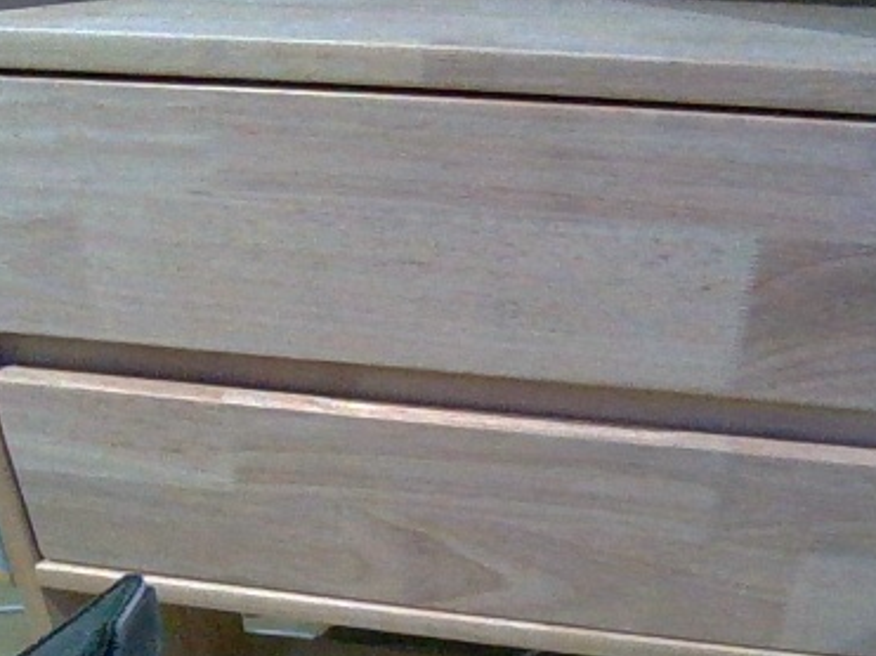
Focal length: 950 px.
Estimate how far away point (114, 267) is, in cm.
45.3
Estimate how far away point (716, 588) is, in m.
0.497
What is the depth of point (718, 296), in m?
0.412
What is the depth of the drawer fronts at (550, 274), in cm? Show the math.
Physical span: about 12.7 cm
Edge pixels: (544, 380), (560, 104)
Span in pixels = sqrt((560 - 544)^2 + (380 - 104)^2) = 276 px
Depth = focal length * physical span / span in pixels = 950 * 12.7 / 276 = 43.7 cm
